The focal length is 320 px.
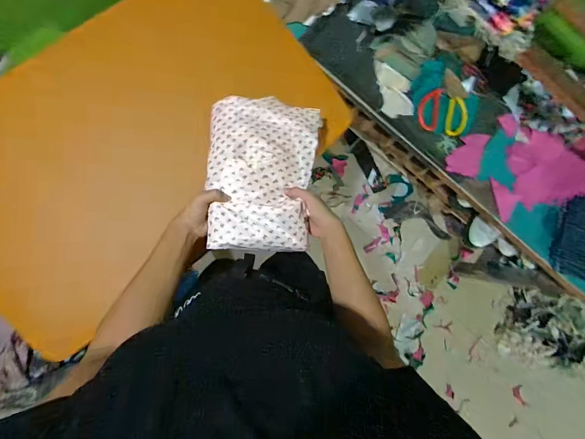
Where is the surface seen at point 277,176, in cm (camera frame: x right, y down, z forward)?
(-2.6, -7.3, 54.0)

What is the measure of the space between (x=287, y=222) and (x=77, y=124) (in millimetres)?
443

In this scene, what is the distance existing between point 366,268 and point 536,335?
2.960 feet

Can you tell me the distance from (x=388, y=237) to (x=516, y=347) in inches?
32.33

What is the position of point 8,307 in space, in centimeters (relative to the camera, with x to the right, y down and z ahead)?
(-48.8, 15.1, 55.1)

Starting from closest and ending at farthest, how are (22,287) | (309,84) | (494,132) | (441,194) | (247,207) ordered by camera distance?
(247,207) → (22,287) → (309,84) → (494,132) → (441,194)

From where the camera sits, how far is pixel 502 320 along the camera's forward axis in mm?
1523

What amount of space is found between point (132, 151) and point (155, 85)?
0.490 feet

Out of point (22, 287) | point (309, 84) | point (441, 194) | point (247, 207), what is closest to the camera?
point (247, 207)

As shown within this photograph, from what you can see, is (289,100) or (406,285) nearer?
(289,100)

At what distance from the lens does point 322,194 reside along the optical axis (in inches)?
56.20

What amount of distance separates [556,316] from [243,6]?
180.4 centimetres

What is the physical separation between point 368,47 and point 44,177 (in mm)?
764

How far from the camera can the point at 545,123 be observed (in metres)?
0.849

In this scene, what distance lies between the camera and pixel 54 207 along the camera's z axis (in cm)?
58.7

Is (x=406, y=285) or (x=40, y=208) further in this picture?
(x=406, y=285)

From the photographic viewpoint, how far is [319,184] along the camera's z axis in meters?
1.410

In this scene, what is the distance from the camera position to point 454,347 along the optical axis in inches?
58.65

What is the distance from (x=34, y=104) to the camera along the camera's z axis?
1.765 feet

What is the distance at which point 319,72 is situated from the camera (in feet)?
2.491

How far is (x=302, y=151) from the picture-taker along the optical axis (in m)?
0.566

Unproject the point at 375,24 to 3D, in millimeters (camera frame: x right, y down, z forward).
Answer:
(201, -475, 777)

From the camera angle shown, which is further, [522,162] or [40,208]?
[522,162]
